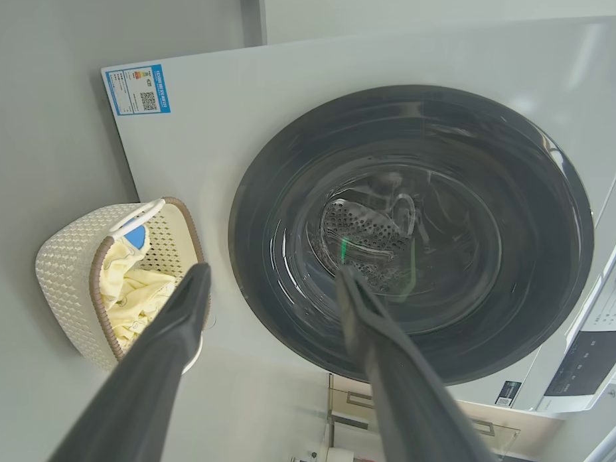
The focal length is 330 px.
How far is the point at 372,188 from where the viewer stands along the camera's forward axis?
50.1 cm

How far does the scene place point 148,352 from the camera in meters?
0.074

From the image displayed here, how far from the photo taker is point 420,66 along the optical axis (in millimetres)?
376

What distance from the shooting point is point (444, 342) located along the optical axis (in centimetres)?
53.5

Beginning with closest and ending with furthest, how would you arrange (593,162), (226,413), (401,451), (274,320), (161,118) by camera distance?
(401,451), (593,162), (161,118), (274,320), (226,413)

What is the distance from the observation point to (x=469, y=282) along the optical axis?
1.669 ft

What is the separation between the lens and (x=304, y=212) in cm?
51.1

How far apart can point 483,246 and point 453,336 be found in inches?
6.01

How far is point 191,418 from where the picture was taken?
2.910ft

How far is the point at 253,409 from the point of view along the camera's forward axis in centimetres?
139.1

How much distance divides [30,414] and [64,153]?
372 millimetres

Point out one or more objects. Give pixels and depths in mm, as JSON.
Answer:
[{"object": "perforated steel drum", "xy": [365, 234], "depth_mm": 551}]

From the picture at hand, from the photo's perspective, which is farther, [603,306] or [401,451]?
[603,306]

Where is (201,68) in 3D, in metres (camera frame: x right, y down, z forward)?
(-0.141, -0.216, 0.417)

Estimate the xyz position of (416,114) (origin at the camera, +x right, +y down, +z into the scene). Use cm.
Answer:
(11.9, -12.9, 37.5)

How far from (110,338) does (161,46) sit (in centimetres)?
55.6

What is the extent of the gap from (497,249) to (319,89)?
313mm

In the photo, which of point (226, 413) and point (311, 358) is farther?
point (226, 413)
